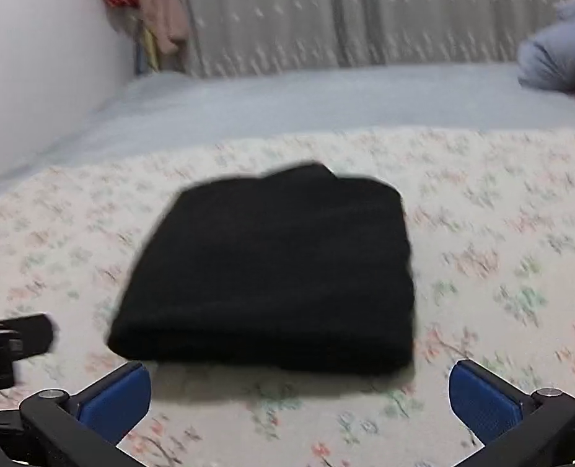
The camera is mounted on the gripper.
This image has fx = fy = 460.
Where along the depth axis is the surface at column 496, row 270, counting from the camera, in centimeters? The camera is 37.1 cm from the surface at column 496, row 270.
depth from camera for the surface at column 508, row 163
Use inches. Somewhere near 24.1 in.
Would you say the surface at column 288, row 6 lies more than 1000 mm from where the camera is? yes
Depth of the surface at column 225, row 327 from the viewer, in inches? Around 11.1 in.
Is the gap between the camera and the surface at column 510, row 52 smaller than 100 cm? no
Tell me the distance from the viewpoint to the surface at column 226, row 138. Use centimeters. Roughly 96.8 cm from the viewpoint.
